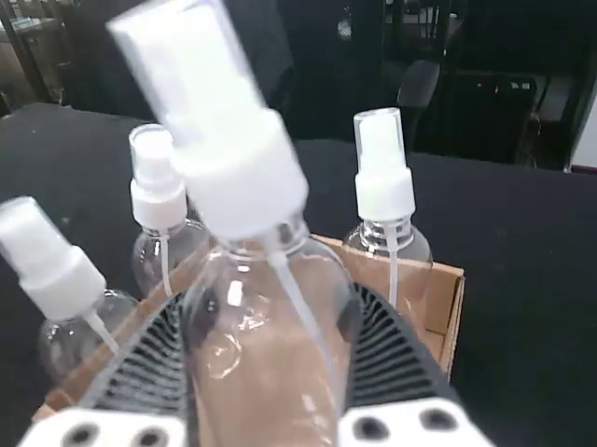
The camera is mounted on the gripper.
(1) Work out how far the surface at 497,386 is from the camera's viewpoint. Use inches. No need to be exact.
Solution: 9
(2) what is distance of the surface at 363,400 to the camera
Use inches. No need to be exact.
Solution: 3
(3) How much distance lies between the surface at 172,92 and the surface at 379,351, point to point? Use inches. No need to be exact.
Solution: 3
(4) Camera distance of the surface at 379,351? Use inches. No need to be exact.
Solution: 4
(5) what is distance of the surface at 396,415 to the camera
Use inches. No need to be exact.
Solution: 3
